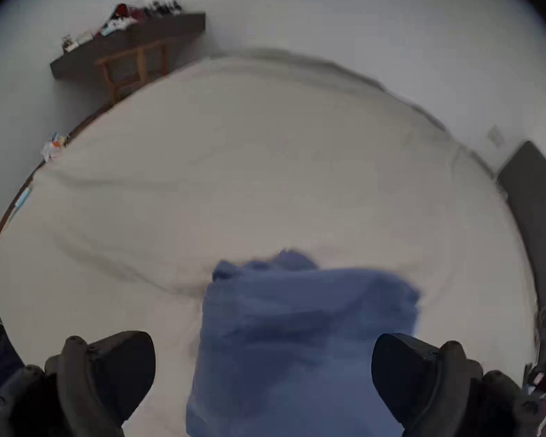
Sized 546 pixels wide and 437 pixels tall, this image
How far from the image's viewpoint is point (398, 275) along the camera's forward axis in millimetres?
251

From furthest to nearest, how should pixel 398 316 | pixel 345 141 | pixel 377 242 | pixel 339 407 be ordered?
pixel 345 141
pixel 377 242
pixel 398 316
pixel 339 407

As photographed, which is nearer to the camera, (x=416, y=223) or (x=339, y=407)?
(x=339, y=407)

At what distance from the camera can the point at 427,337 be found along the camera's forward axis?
0.202 meters

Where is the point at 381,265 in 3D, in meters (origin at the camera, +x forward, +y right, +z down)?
(0.256, 0.158, 0.065)

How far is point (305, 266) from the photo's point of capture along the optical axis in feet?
0.763

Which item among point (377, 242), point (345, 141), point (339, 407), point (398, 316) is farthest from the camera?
point (345, 141)

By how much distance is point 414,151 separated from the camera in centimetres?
54.4

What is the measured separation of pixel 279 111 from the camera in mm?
459

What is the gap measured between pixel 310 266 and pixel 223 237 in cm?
11.1

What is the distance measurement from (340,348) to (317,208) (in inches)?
7.59

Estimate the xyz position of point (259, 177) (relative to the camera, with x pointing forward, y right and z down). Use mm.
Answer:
(305, -20, -63)

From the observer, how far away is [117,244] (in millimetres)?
203

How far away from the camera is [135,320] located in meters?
0.171

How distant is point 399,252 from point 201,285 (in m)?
0.297

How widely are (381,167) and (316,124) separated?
186 mm

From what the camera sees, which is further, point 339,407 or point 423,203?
point 423,203

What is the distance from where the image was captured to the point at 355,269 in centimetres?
24.0

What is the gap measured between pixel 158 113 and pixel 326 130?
404 mm

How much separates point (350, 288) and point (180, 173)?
0.957ft

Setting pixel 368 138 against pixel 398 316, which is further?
pixel 368 138

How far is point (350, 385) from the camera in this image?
0.155 m

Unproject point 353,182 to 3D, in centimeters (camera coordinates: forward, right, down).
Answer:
(34.7, 14.8, -6.9)
